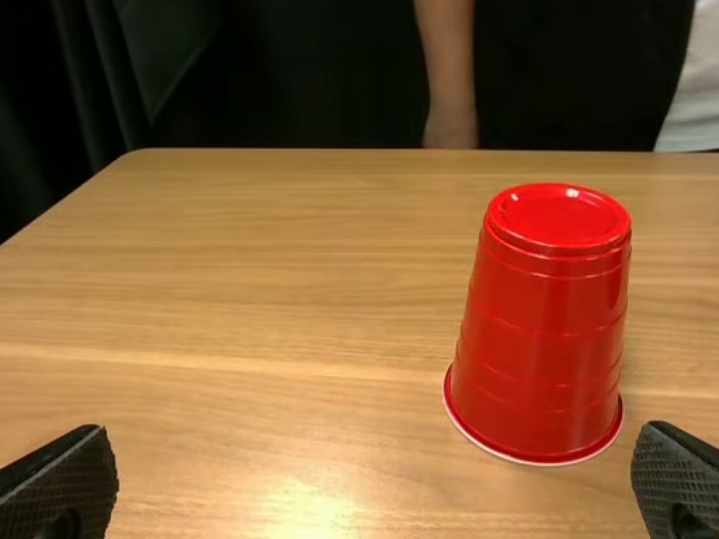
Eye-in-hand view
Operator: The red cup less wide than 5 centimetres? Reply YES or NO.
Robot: NO
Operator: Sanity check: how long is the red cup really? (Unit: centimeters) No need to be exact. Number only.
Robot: 13
